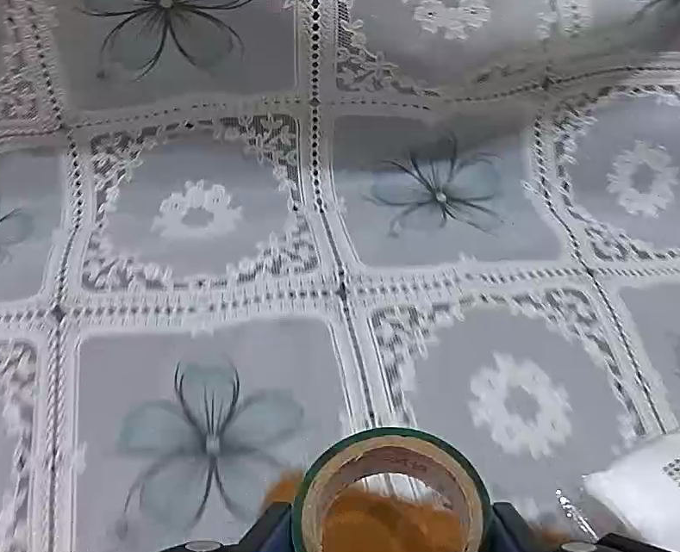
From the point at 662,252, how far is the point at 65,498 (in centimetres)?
30.6

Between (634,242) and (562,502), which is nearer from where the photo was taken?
(562,502)

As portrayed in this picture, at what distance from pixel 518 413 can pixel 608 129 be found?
0.183 m

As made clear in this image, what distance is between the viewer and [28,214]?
29.7 cm

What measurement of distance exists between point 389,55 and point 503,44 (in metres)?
0.055

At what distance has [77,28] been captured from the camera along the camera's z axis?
0.248m

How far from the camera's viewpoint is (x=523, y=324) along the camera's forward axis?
0.902 ft

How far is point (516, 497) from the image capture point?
0.218m

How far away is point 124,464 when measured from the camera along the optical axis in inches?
8.34

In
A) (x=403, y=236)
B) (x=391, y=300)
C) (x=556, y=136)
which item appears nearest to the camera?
(x=391, y=300)

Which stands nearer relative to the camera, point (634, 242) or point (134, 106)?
point (134, 106)

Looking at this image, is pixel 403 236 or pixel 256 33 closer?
pixel 256 33

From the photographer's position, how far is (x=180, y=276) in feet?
0.911

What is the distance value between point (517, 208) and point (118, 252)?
202mm

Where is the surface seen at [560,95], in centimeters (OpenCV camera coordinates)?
(11.5, -9.9, 32.1)

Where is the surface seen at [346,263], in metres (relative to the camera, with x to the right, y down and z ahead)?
(0.003, -0.006, 0.293)

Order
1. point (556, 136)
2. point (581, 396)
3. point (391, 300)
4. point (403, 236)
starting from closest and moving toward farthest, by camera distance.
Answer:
point (581, 396) → point (391, 300) → point (403, 236) → point (556, 136)

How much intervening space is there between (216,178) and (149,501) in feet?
0.561

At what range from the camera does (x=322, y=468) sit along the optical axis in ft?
0.465

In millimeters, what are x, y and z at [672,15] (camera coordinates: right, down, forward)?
(171, -146, 291)

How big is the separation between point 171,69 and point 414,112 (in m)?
0.118

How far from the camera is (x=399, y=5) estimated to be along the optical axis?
0.263 metres

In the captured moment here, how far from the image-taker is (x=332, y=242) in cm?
30.1
